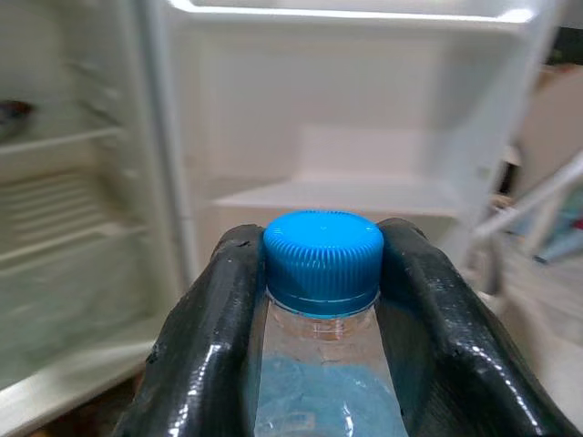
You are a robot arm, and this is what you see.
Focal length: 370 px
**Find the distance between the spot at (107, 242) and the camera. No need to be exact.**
63 centimeters

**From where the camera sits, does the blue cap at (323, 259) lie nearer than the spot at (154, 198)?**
Yes

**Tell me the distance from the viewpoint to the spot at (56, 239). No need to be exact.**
59 centimeters

